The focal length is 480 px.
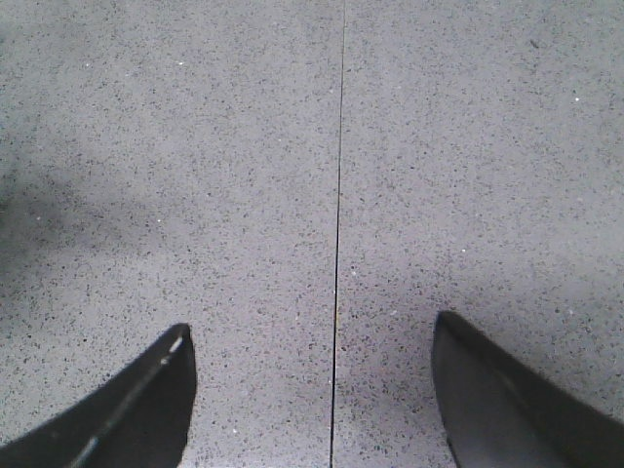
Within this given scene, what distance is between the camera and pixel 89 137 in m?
0.442

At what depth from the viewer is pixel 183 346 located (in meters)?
0.102

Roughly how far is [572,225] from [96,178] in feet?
1.283

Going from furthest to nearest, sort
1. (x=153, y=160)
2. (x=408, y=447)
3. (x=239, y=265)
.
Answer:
(x=153, y=160)
(x=239, y=265)
(x=408, y=447)

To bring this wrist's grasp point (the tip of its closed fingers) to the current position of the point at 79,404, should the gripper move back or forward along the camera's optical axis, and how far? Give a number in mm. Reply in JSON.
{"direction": "back", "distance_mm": 37}

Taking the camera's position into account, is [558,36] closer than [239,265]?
No

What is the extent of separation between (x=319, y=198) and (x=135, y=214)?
15.6cm

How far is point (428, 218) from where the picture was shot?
1.235 ft

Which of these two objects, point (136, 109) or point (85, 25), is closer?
point (136, 109)

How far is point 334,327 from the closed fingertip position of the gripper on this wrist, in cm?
24.2

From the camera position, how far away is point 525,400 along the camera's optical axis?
76mm

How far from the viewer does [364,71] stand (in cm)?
43.8

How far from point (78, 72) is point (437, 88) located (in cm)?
34.3

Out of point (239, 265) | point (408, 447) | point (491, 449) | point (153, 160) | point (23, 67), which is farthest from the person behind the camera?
point (23, 67)

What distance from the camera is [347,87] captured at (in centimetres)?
43.4

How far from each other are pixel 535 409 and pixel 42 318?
15.47 inches

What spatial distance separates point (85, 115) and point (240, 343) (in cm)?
26.6

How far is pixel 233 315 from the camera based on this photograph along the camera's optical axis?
1.191ft

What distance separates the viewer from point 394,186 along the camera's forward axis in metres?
0.390

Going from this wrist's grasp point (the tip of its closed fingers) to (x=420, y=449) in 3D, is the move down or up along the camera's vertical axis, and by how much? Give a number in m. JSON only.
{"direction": "down", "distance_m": 0.116}

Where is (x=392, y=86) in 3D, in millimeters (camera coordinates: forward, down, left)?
(429, -121, -74)

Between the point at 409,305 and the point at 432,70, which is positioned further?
the point at 432,70

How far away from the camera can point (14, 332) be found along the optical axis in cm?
37.7

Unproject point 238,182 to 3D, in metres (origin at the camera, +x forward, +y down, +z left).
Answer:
(0.407, -0.034, 0.060)

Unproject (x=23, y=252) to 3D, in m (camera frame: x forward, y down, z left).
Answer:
(0.403, 0.024, 0.237)

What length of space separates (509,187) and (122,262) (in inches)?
12.37

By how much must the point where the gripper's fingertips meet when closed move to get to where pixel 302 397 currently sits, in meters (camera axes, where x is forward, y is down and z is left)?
(0.219, 0.090, 0.007)
